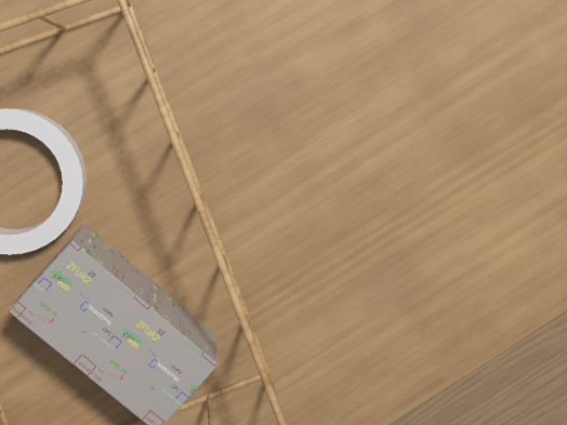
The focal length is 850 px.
(1) From the camera's viewpoint, is the surface at [226, 333] closer in than the box @ [118, 328]?
(A) No
(B) Yes
Solution: A
(2) Measure how far the surface at [64, 273] and the box @ [118, 328] are from each other.
(A) 2.6 cm
(B) 5.2 cm
Solution: B
(3) which is deeper the surface at [70, 356] or the surface at [318, 360]
(A) the surface at [318, 360]
(B) the surface at [70, 356]
Solution: A
(4) Depth-wise, how much farther is the surface at [289, 385] than the surface at [64, 273]?
(A) 6.1 cm
(B) 3.4 cm
(C) 1.9 cm
(D) 10.9 cm
Solution: D
(5) What is the Euclidean distance between the surface at [104, 243] and the surface at [226, 333]?
(A) 51.3 cm
(B) 19.3 cm
(C) 11.8 cm
(D) 31.5 cm
Solution: C
(6) Say the depth of the surface at [104, 243].
(A) 62.7 cm
(B) 118.5 cm
Solution: A
